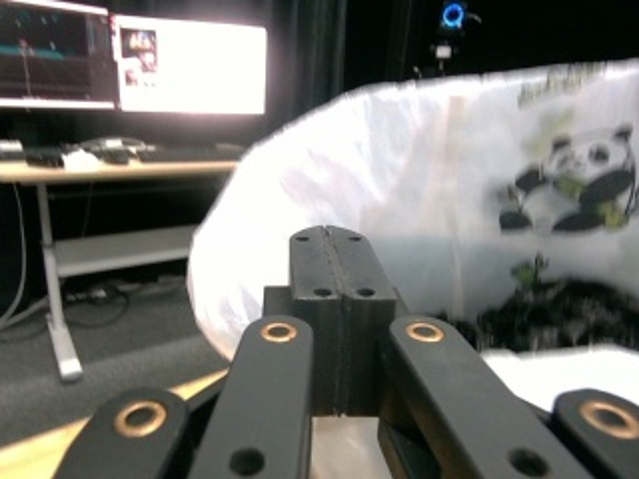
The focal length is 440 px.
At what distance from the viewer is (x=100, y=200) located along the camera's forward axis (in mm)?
1761

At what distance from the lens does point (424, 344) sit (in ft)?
0.24

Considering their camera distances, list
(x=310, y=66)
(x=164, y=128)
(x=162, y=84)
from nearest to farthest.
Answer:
(x=162, y=84), (x=164, y=128), (x=310, y=66)

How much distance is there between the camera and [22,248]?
5.315 ft

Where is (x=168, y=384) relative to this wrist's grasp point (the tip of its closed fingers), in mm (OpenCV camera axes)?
(-517, 489, 1327)

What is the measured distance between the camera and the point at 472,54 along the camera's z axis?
131.9 cm

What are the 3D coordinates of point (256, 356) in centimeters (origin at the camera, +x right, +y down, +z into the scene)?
(-1.0, 1.8, 6.6)

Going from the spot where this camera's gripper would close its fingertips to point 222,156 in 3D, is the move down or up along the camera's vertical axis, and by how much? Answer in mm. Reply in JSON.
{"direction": "up", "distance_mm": 319}

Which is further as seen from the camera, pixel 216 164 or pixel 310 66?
pixel 310 66

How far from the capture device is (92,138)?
5.604 feet

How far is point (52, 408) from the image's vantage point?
1.27m

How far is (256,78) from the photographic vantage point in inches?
69.28

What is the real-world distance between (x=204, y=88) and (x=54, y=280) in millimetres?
943

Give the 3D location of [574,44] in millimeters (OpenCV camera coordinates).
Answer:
(609, -469, 1094)

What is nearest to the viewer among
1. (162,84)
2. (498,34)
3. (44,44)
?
(498,34)

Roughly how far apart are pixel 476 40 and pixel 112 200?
4.860 feet

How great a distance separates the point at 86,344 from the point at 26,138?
798 millimetres

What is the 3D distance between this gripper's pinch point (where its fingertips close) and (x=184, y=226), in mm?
1942

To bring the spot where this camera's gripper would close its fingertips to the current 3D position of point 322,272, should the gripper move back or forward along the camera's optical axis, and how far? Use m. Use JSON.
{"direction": "back", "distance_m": 0.019}

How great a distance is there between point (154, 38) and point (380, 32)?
2.724 ft

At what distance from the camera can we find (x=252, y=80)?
5.764 feet

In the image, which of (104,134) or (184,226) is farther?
(184,226)

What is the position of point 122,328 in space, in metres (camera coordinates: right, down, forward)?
(-0.814, 0.368, 1.723)

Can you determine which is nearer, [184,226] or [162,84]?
[162,84]

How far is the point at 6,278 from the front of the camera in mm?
1637

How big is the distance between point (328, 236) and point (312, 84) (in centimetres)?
220.6

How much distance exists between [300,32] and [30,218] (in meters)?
1.48
